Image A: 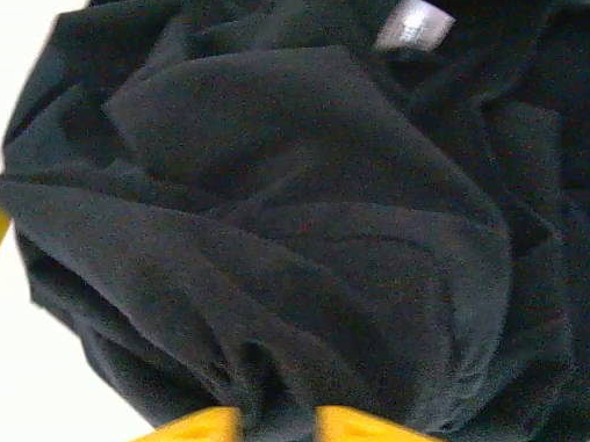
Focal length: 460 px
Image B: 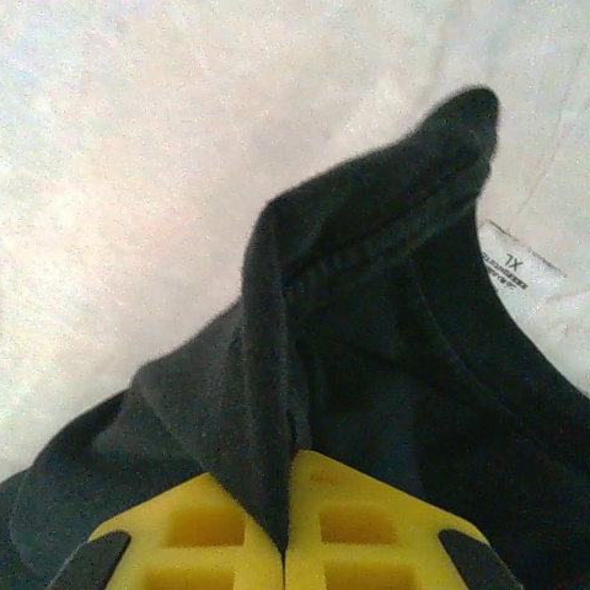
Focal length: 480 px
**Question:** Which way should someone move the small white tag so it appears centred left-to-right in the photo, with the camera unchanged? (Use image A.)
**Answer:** left

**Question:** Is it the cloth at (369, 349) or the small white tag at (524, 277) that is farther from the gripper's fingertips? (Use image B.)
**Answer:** small white tag

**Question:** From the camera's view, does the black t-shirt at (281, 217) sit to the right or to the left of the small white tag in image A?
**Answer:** left

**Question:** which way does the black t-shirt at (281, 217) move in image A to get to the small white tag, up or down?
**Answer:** up

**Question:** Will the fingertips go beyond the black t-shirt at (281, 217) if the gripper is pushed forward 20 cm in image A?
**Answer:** yes

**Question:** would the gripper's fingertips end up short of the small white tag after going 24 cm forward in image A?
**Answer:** no

